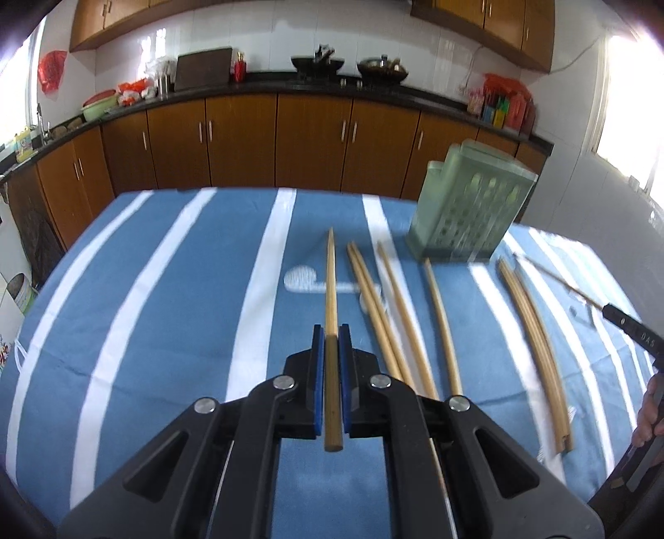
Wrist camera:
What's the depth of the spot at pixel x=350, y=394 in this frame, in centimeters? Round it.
~8 cm
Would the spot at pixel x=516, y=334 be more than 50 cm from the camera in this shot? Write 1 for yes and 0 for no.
0
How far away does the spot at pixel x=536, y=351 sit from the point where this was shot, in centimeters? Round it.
~20 cm
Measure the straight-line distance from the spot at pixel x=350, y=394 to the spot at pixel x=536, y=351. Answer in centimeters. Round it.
~26 cm
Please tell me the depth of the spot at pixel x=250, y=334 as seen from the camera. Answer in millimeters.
~199 mm
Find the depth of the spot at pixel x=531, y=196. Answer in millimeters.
~1530 mm
